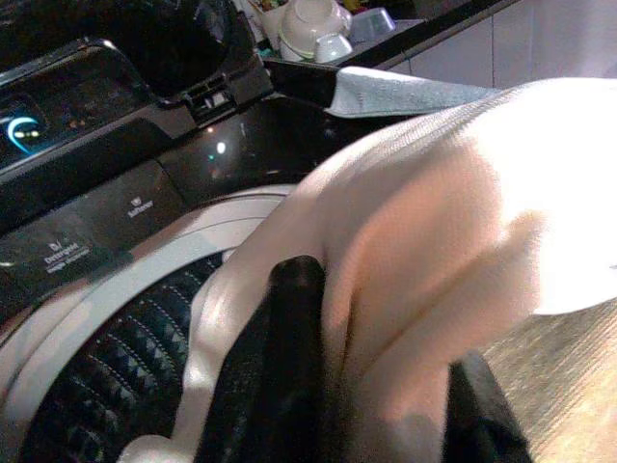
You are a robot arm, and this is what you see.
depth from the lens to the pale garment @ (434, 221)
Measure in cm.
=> 6.2 centimetres
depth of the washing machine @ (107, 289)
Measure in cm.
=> 46.1 centimetres
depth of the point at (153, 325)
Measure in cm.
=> 50.4 centimetres
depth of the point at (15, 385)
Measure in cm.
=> 42.6 centimetres
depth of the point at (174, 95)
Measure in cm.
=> 39.6 centimetres
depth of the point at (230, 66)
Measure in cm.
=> 41.6 centimetres
